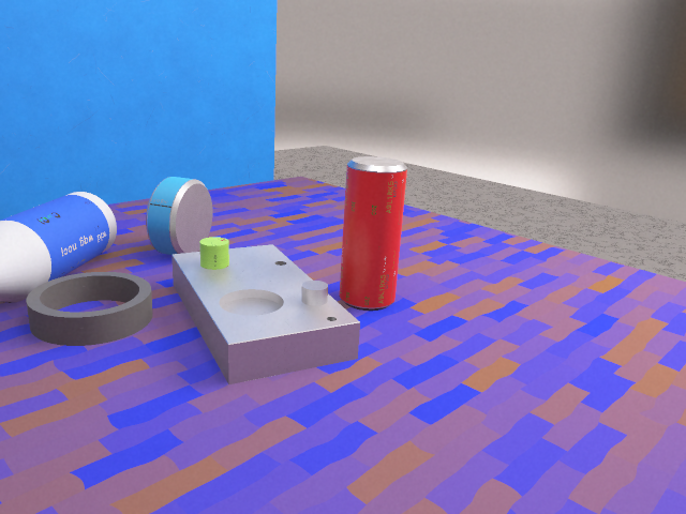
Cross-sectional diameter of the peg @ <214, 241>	26 millimetres
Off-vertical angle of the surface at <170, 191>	55°
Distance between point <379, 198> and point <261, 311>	138 millimetres
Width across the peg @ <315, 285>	21 millimetres
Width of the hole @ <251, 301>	51 millimetres
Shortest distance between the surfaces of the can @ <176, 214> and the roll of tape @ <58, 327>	83 millimetres
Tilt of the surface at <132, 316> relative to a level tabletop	90°
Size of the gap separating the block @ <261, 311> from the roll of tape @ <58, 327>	29 millimetres
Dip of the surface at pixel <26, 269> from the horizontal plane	86°
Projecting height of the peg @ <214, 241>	22 millimetres
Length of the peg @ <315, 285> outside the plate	13 millimetres
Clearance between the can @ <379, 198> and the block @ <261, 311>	34 millimetres
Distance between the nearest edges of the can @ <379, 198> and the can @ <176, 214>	179 millimetres
